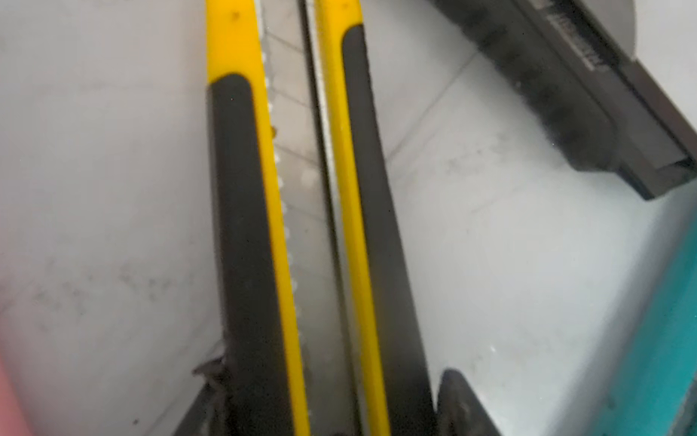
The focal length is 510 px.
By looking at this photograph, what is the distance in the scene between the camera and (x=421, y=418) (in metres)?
0.087

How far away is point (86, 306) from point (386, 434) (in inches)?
2.28

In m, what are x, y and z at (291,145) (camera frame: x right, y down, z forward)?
(-0.010, -0.012, 0.086)

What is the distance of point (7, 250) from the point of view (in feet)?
0.308

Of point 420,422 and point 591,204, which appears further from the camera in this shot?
point 591,204

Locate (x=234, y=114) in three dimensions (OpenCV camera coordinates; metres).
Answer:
(-0.018, -0.016, 0.080)

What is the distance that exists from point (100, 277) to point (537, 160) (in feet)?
0.298

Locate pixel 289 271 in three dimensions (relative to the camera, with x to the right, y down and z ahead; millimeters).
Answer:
(-10, 7, 86)

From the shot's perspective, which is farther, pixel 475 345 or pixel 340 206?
pixel 475 345

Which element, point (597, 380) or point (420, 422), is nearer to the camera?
point (420, 422)

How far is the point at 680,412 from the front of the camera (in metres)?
0.118

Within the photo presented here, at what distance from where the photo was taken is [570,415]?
0.390ft

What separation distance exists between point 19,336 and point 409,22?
3.66 inches

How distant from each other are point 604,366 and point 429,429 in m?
0.053

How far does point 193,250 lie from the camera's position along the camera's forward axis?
100mm

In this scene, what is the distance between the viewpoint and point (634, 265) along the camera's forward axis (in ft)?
0.386

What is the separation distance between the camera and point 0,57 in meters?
0.089

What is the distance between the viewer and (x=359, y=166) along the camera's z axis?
85 mm

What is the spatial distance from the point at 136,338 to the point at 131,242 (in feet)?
0.055

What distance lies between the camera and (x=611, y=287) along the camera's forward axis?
11.7cm
